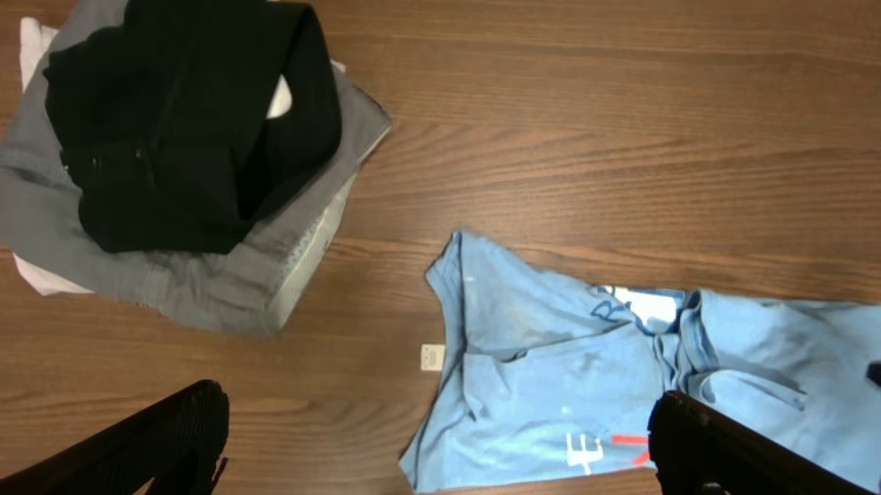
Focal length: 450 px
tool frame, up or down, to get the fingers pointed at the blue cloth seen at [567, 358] down
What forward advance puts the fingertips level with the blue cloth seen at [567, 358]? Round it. approx. 0.27 m
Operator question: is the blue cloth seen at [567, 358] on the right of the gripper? yes
